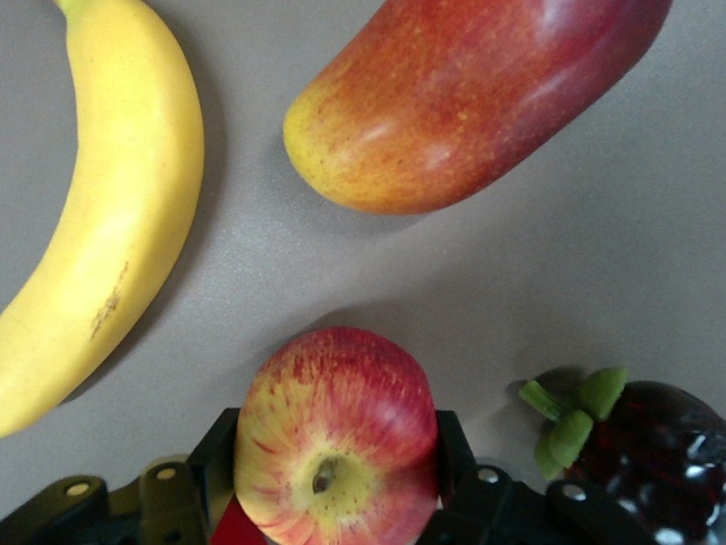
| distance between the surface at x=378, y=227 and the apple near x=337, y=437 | 8.4cm |
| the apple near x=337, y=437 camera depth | 12.7cm |
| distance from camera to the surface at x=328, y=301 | 18.4cm |
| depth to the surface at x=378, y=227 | 17.7cm |
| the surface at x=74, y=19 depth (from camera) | 14.6cm |
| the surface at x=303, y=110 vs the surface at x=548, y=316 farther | The surface at x=548, y=316 |
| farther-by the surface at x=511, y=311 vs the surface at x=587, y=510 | 8.4cm |
